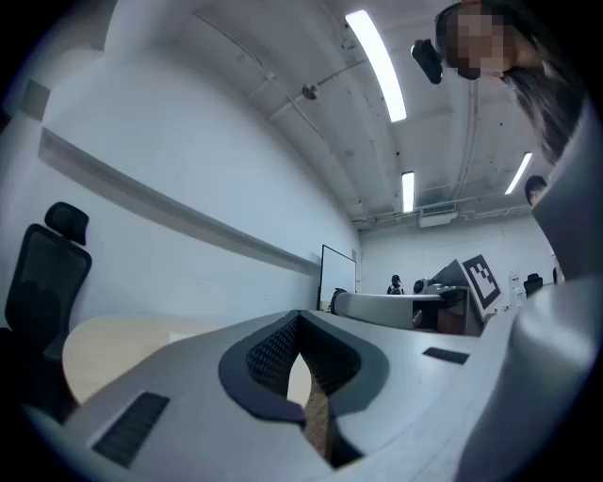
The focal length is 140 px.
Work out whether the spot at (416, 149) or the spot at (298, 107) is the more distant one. The spot at (416, 149) is further.
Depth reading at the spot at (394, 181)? About 2.59 m.
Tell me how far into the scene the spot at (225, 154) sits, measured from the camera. The camera is 1.03 m from the spot at (225, 154).
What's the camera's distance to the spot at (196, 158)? The depth is 0.82 m.
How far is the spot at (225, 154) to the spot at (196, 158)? Around 0.28 m, point to point.
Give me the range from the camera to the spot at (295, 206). It's 1.75 m away.
